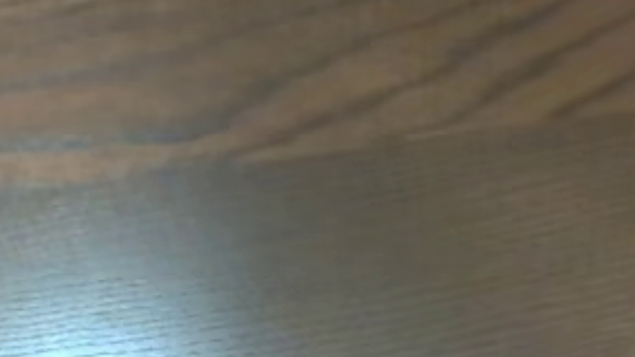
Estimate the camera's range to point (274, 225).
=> Close to 0.332 m.
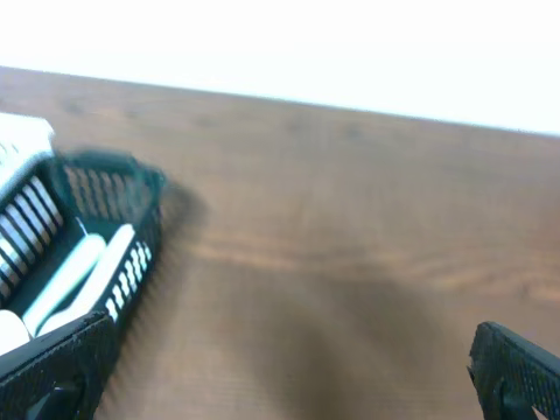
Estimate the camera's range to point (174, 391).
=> Close to 0.311 m.
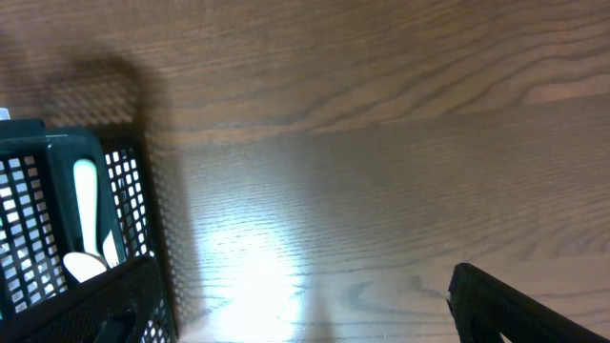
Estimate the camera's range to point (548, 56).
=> Close to 0.307 m.
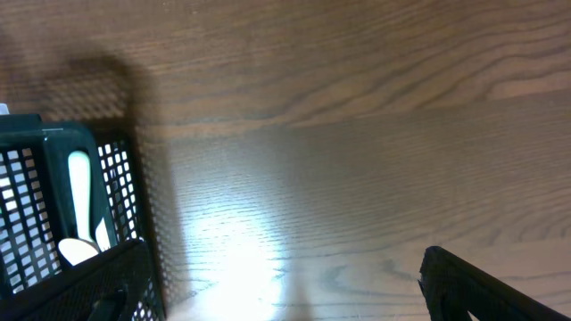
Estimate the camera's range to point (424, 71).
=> Close to 0.313 m.
